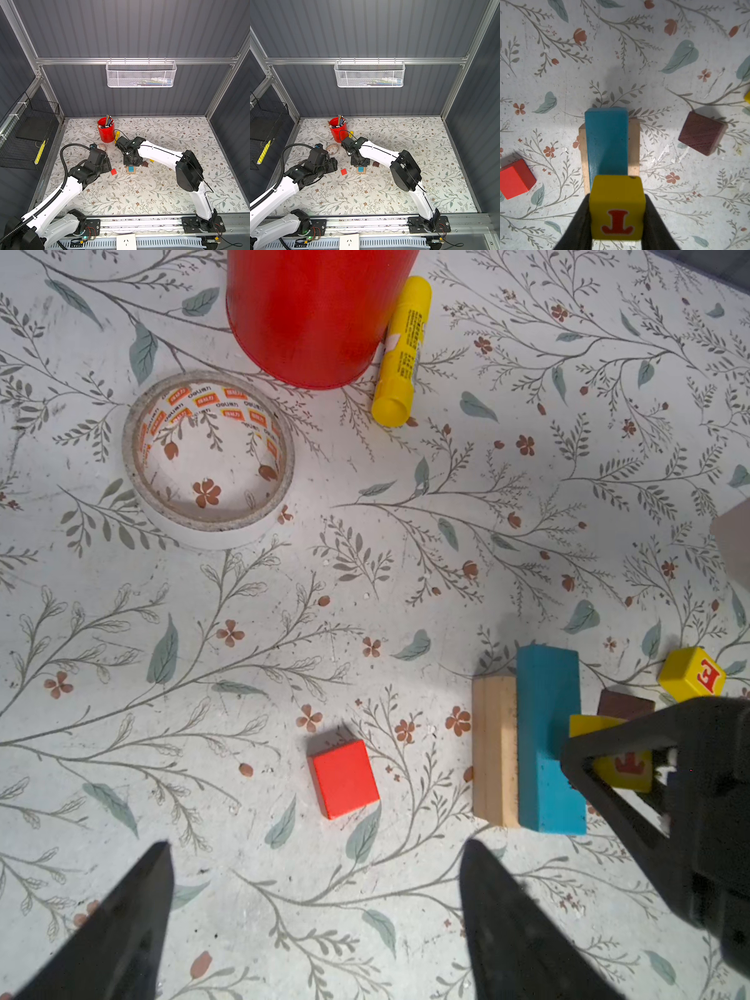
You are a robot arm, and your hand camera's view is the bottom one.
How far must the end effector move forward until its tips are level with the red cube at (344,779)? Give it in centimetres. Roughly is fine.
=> approx. 10 centimetres
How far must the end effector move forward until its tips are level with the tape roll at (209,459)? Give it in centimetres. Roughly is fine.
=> approx. 21 centimetres
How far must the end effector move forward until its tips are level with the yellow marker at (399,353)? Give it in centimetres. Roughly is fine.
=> approx. 25 centimetres
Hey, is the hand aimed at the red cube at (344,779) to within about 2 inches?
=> nope
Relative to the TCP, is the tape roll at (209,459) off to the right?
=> nope
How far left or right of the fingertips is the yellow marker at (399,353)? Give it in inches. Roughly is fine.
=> right by 2 inches
